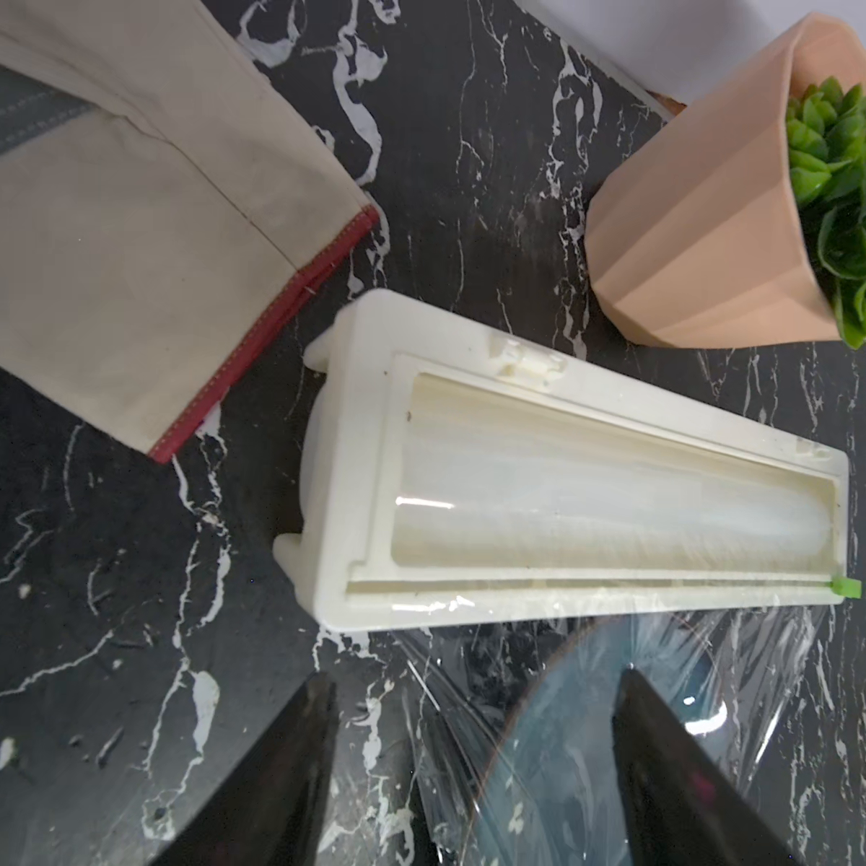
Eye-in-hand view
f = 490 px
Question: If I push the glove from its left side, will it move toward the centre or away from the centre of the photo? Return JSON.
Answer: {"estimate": "toward the centre"}

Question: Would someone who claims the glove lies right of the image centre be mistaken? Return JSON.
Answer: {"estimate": "yes"}

